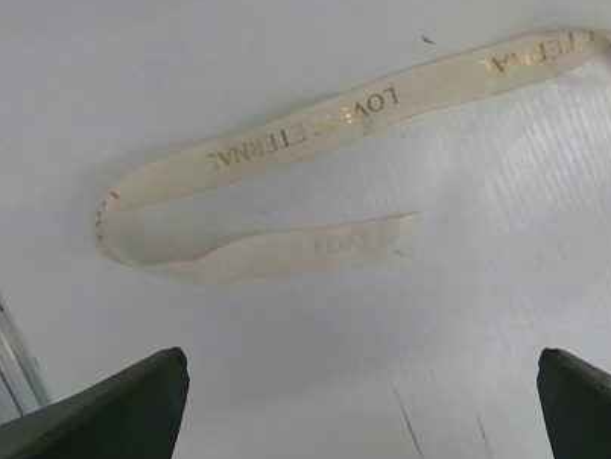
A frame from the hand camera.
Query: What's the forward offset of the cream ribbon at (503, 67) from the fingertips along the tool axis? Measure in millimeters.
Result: 207 millimeters.
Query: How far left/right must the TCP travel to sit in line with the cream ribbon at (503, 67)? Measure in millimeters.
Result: Right: 72 millimeters.
